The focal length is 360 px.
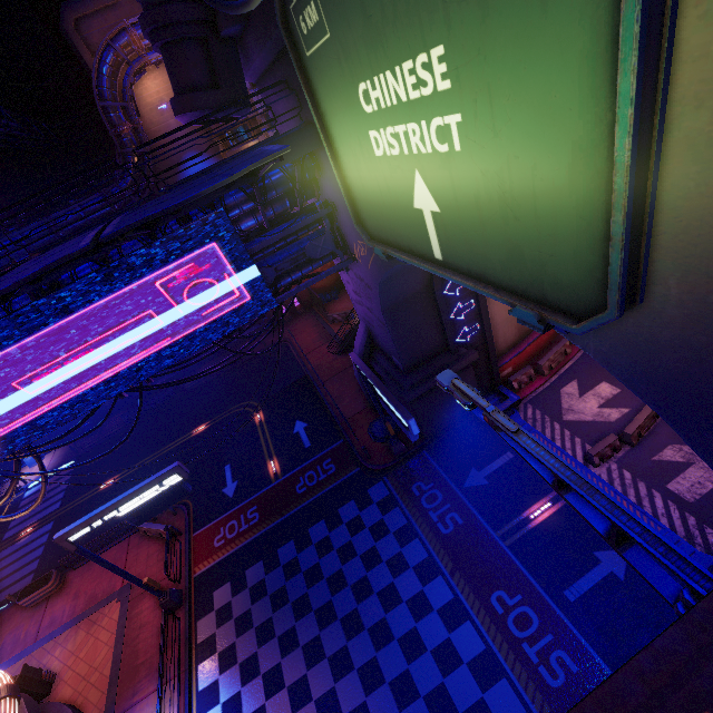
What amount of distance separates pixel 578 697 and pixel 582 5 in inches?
640

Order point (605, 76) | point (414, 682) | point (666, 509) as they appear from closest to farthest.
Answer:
1. point (605, 76)
2. point (414, 682)
3. point (666, 509)

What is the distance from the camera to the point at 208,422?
2939cm

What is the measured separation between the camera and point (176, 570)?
1897 cm

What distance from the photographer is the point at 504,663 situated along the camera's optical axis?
12.1m

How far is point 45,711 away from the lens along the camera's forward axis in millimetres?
15484

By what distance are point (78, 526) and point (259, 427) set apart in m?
13.2

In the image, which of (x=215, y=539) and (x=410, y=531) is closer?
(x=410, y=531)

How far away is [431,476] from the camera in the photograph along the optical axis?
722 inches

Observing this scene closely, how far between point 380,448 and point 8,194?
147ft

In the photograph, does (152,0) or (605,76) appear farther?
(152,0)

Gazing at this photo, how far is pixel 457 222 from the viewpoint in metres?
6.01

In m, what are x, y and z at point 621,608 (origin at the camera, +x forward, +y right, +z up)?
(12.04, 8.94, -8.52)

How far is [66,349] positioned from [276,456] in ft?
47.7

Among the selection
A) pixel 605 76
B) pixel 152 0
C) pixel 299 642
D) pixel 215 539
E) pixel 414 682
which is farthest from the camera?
pixel 215 539

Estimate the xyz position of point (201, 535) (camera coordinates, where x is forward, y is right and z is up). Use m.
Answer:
(20.86, -9.09, -10.46)

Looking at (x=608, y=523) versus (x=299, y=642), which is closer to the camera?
(x=608, y=523)

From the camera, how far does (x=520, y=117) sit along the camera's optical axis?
393 cm

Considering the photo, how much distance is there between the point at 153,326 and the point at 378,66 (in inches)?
415

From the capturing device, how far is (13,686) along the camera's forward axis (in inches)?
507

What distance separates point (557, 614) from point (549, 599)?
0.46m

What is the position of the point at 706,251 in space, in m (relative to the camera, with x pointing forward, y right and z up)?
(3.61, 3.55, 1.07)

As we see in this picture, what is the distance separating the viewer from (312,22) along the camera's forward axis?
6.71 meters
